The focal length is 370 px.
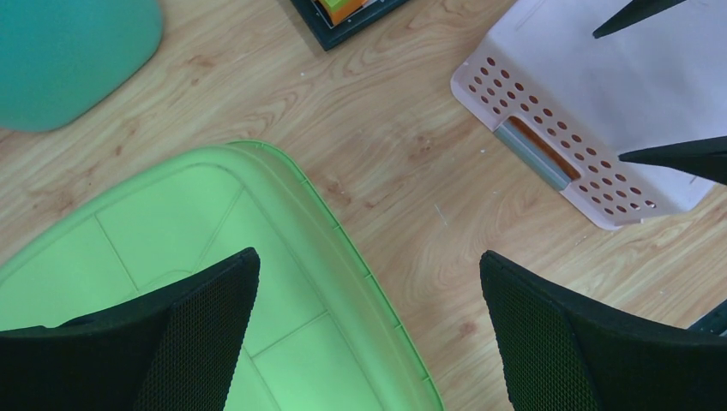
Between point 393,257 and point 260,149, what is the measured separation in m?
0.15

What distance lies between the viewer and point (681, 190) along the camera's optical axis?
25.3 centimetres

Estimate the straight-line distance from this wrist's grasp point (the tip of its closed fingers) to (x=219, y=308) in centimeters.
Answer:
6.0

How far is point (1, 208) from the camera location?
33.9 centimetres

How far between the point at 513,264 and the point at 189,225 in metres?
0.22

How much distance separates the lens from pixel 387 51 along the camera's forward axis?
349mm

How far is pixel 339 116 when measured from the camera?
0.34 meters

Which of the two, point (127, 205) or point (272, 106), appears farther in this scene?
point (272, 106)

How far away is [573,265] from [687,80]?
166 mm

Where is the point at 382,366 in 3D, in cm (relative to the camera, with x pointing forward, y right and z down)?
(25.5, 0.9, 10.9)

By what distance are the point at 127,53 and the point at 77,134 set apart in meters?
0.09

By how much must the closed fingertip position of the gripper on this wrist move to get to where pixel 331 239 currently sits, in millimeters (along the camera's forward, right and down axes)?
(153, -31, 6)

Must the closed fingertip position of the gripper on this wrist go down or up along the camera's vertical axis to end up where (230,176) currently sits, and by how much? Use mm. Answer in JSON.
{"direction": "up", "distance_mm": 42}

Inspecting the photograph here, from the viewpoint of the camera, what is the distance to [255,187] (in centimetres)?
26.2

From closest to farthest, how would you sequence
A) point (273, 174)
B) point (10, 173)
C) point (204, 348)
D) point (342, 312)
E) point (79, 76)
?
1. point (204, 348)
2. point (342, 312)
3. point (273, 174)
4. point (79, 76)
5. point (10, 173)

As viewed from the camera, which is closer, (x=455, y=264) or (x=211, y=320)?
(x=211, y=320)

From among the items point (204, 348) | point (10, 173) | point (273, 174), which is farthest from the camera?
point (10, 173)

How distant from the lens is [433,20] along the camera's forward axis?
13.84 inches

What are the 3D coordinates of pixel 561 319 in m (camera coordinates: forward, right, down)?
(0.085, 0.044, 0.026)

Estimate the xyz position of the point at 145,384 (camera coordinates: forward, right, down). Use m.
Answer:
(0.075, -0.046, 0.036)

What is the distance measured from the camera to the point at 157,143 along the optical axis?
1.128 ft

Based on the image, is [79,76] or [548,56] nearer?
[548,56]

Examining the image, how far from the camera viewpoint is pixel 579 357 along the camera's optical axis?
0.08m

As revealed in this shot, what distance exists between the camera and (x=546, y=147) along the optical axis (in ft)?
1.01

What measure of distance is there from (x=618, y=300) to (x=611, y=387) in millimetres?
322

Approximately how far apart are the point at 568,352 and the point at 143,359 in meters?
0.09

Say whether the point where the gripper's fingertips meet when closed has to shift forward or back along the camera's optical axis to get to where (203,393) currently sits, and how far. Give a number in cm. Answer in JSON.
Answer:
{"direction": "back", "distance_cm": 4.8}
